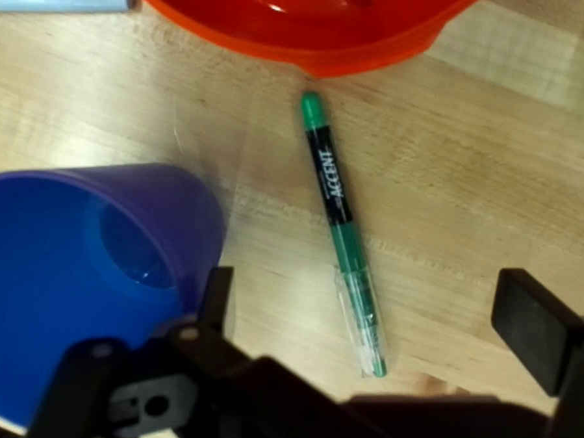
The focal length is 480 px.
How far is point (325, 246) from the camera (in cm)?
22.0
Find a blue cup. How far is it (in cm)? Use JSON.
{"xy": [25, 260], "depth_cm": 18.0}
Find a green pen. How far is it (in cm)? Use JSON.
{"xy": [347, 240], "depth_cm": 20.6}
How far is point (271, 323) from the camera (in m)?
0.23
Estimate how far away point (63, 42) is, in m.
0.21
